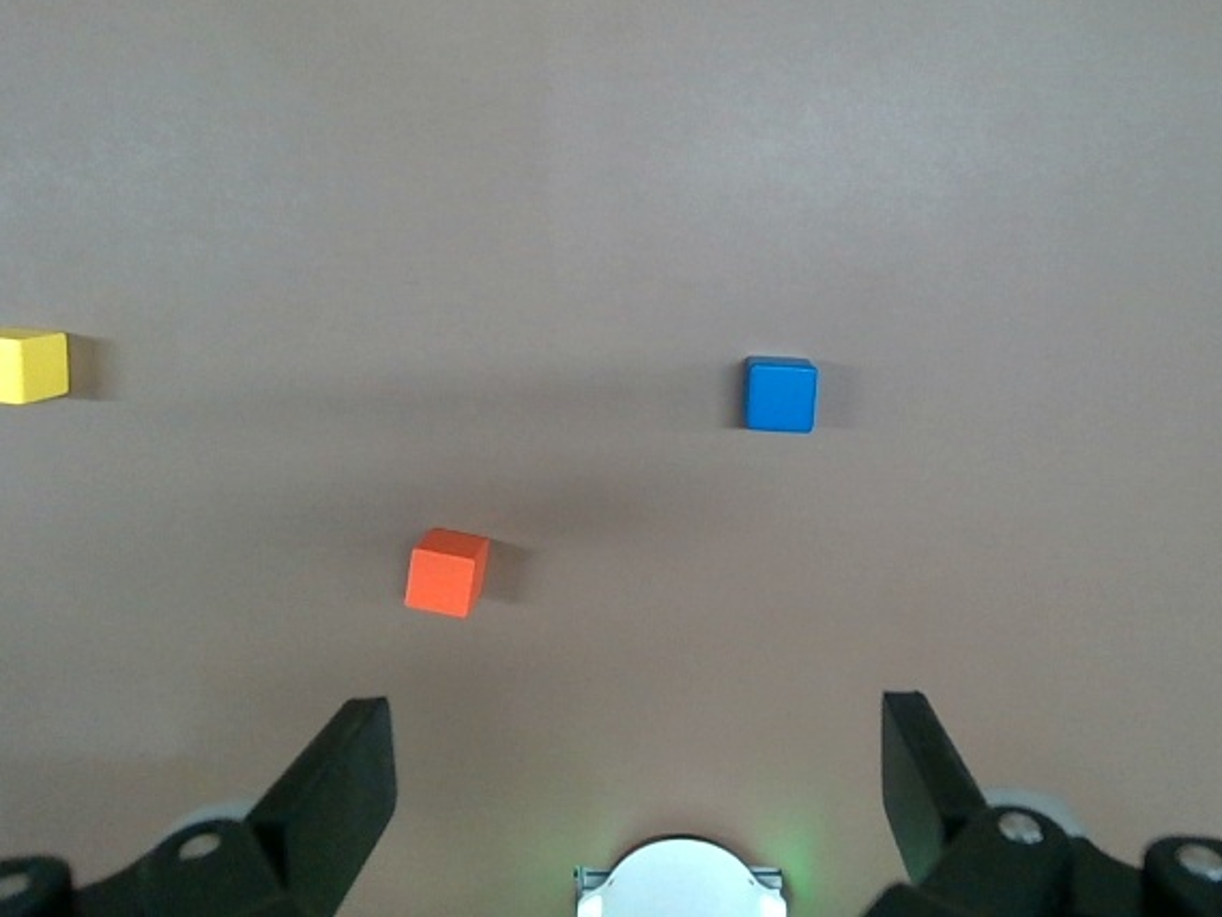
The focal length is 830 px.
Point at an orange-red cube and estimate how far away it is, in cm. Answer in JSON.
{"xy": [445, 561], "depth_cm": 64.1}
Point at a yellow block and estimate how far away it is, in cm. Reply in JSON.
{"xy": [31, 353], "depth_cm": 62.0}
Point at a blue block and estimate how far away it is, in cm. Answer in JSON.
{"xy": [780, 385], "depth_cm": 61.0}
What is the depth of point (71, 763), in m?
0.73
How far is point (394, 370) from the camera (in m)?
0.66
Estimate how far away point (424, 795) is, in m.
0.73
